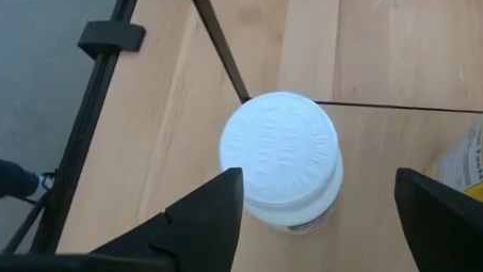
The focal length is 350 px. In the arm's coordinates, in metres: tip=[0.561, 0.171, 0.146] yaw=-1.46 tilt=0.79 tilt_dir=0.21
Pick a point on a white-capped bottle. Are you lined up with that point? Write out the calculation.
White-capped bottle: pixel (279, 156)
Spot straight below the gripper: (325, 192)
Error right in the picture ≈ -0.016 m
Error up in the picture ≈ 0.013 m
Picture right, in the arm's axes = (cos(yaw), sin(yaw)) = (cos(-1.46), sin(-1.46)) = (0.111, -0.994)
Picture up, in the arm's axes = (-sin(yaw), cos(yaw)) = (0.994, 0.111)
Move = error right · picture right + error up · picture up = -0.016 · (0.111, -0.994) + 0.013 · (0.994, 0.111) = (0.011, 0.017) m
Goal = tip + move = (0.561, 0.171) + (0.011, 0.017) = (0.572, 0.188) m
Length of the move = √(0.011² + 0.017²) = 0.02025 m
Lined up (within 0.02 m)? 0.02025 ≥ 0.02, so no
